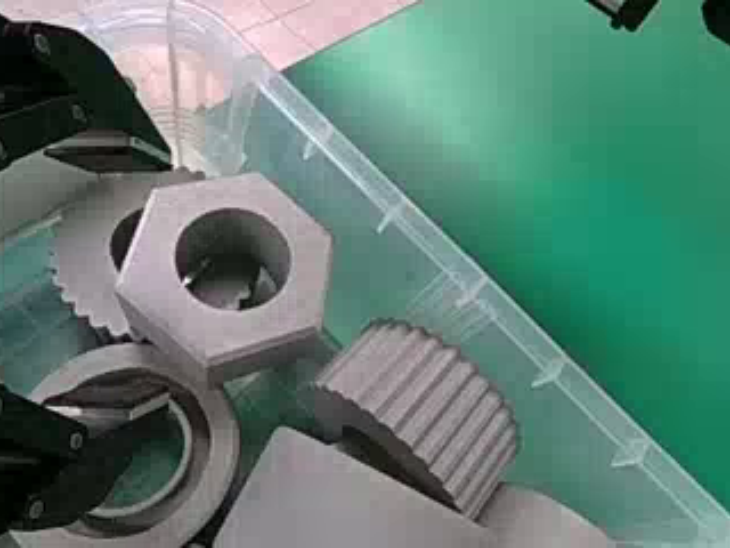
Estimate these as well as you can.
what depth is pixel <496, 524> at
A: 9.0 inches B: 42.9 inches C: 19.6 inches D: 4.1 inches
A
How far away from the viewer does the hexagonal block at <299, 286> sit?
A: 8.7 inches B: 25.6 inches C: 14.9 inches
A
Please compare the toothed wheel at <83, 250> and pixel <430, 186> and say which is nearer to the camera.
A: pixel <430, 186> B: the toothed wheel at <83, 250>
B
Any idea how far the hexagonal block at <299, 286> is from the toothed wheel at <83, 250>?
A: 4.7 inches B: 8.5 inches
A
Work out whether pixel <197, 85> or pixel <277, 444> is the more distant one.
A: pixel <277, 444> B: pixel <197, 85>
B
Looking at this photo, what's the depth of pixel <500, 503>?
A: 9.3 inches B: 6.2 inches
A
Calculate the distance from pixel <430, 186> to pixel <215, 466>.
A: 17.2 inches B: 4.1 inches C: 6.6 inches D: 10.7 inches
D
